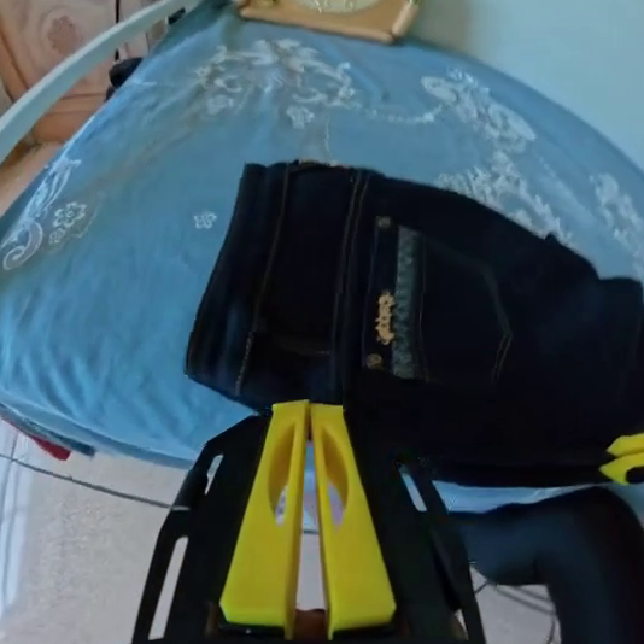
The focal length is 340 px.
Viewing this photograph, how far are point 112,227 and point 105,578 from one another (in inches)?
30.64

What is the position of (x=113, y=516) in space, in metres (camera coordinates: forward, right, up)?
(0.605, -0.495, -0.424)

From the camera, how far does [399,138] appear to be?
0.452 m

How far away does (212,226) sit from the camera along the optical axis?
1.054 feet

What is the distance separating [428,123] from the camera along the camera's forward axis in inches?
19.35

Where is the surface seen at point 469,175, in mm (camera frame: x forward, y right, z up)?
(449, 205, 217)

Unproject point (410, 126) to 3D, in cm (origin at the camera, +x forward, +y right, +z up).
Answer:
(47.5, 13.1, 30.2)

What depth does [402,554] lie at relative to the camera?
6.2cm

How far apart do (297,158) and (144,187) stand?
0.173 m

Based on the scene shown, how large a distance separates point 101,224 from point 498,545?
0.627m

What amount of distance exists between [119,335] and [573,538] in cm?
52.3

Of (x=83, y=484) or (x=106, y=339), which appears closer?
(x=106, y=339)

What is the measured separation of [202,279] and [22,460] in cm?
80.7

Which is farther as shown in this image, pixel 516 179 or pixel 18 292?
pixel 516 179

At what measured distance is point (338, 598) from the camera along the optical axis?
0.051 meters

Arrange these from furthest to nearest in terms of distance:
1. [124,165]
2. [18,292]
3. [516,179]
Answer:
[516,179]
[124,165]
[18,292]

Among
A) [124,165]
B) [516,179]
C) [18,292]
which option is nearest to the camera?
[18,292]

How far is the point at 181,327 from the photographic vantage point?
26.9cm

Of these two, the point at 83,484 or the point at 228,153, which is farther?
the point at 83,484

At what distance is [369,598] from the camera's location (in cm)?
5.1

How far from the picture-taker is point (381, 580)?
5.5 cm

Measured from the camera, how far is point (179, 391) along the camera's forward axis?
0.248 metres
